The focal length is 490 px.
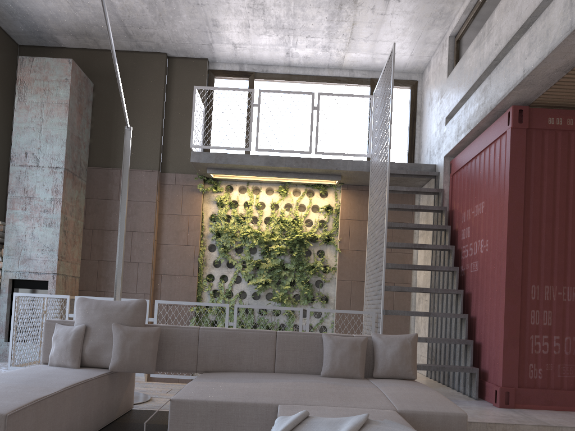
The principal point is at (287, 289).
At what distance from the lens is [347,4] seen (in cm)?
663

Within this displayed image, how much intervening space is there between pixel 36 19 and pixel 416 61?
5.92 metres

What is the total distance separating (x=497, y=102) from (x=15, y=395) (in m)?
5.14

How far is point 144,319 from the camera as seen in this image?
384cm

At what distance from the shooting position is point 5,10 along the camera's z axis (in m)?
7.19

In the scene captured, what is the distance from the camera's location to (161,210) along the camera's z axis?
815 centimetres

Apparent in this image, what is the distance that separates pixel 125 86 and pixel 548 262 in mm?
6898

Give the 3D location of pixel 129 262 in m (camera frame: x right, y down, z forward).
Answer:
(-2.57, -0.43, 7.99)

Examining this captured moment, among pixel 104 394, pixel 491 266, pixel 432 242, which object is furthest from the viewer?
pixel 432 242

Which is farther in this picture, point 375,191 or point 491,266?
point 375,191

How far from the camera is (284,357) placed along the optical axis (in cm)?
392

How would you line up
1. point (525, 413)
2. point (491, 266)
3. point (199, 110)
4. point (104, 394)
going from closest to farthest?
point (104, 394) → point (525, 413) → point (491, 266) → point (199, 110)

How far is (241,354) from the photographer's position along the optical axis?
154 inches

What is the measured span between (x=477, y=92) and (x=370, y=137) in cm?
182

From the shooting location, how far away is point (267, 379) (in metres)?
3.52

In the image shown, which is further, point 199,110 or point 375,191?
point 199,110

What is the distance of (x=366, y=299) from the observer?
696 cm

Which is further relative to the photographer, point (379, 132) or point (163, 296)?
point (163, 296)

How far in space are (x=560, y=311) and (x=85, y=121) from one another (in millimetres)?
7273

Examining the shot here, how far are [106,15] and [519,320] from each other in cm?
462

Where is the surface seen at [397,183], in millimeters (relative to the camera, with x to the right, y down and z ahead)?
(1763, -1702, 7910)

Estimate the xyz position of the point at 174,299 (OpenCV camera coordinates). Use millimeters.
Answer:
(-1860, 160, 8093)

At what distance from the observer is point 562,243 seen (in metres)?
5.05
